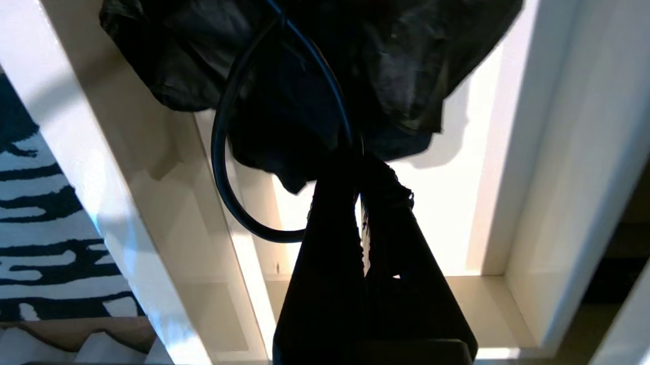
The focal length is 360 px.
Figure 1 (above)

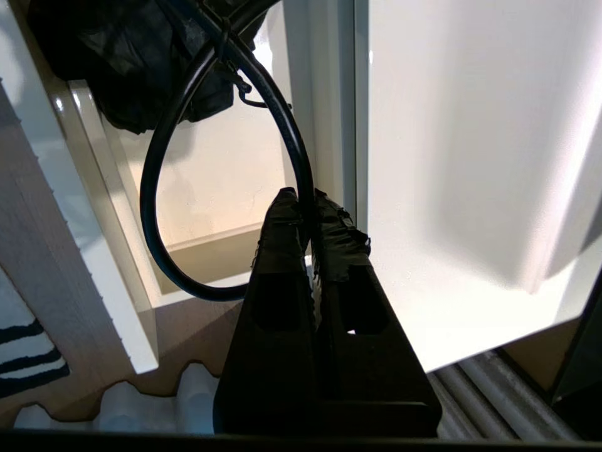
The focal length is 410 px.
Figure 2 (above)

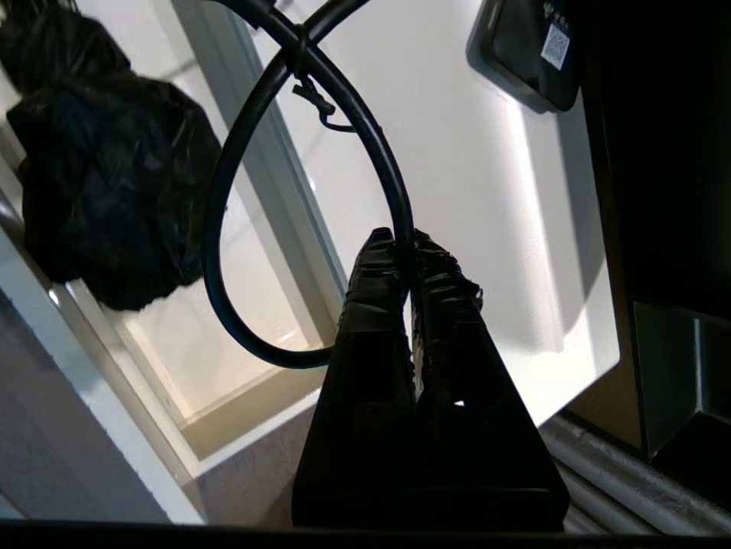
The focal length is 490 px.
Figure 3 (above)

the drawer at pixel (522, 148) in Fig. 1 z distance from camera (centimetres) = 23.6
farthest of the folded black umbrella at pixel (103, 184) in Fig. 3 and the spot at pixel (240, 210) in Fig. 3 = spot at pixel (240, 210) in Fig. 3
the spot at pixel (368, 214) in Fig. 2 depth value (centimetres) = 31.1
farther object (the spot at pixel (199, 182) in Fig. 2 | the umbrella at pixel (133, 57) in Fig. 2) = spot at pixel (199, 182) in Fig. 2
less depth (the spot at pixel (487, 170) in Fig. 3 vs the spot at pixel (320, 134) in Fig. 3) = spot at pixel (320, 134) in Fig. 3
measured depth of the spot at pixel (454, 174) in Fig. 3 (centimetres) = 41.5
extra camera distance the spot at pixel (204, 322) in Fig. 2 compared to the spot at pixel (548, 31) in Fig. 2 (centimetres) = 57.7
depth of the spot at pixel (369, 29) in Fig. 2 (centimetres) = 24.0
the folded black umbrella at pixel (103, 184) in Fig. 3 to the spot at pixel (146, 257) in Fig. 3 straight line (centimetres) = 5.7
